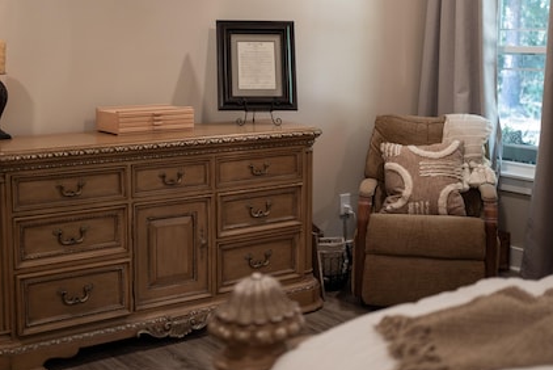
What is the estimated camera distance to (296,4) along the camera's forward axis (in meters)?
4.84

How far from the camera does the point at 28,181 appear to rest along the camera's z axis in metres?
3.55

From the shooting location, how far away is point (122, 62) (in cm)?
426

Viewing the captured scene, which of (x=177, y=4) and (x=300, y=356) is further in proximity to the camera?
(x=177, y=4)

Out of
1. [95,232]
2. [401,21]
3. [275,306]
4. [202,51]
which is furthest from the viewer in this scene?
[401,21]

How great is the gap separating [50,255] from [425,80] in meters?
2.60

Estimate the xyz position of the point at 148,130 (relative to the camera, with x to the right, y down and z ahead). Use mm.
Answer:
(-573, -244, 4049)

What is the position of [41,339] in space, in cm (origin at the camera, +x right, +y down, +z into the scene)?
(-95, 62, 367)

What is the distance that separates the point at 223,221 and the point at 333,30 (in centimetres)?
147

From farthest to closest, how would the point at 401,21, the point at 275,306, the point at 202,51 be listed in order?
the point at 401,21, the point at 202,51, the point at 275,306

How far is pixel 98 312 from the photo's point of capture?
3.80m

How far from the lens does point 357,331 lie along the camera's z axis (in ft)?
6.39

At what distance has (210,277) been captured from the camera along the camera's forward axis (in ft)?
13.5

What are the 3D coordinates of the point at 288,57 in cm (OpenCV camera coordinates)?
(6, -64, 451)

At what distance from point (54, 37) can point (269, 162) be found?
3.71 feet

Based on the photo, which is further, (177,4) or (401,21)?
(401,21)

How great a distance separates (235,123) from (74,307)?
4.24ft

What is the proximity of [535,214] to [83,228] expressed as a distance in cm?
240

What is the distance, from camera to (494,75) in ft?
16.8

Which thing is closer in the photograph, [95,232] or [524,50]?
[95,232]

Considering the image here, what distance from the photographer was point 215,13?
4.53m

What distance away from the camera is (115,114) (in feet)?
13.0

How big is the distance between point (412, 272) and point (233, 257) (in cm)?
85
